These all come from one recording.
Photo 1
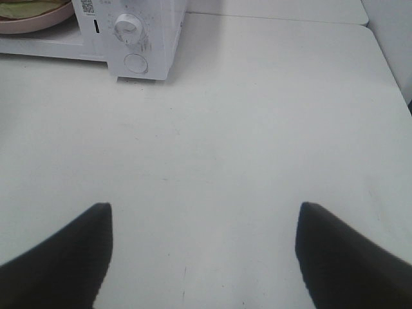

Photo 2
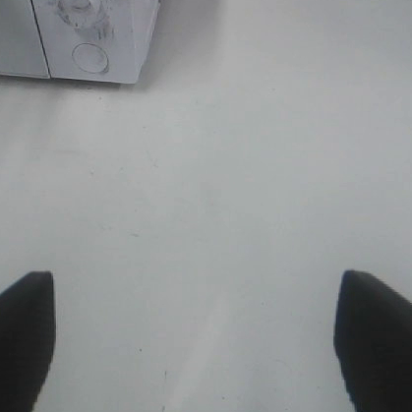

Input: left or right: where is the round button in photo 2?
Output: left
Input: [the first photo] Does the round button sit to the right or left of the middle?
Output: left
